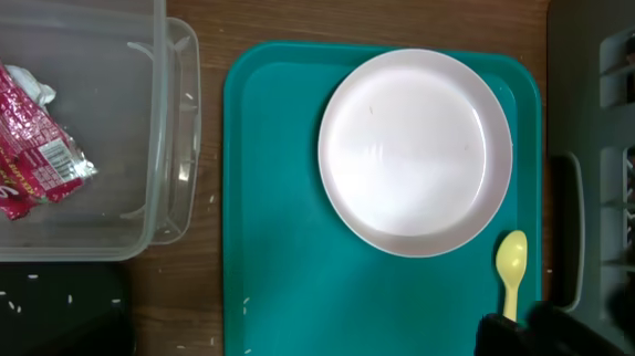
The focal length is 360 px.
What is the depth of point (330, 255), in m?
0.33
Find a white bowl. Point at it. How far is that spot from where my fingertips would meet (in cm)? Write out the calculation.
Where the fingertips would meet: at (302, 327), depth ≈ 9.5 cm
White bowl: at (414, 147), depth ≈ 33.9 cm
Ahead = object depth - fingertip depth = 33.9 - 9.5 = 24.4 cm
Right of the fingertips ≈ 10.3 cm
Down from the fingertips ≈ -8.4 cm
Distance = √(ahead² + right² + down²) = √(24.4² + 10.3² + (-8.4)²) = 27.8 cm
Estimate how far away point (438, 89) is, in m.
0.34
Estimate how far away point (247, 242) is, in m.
0.32
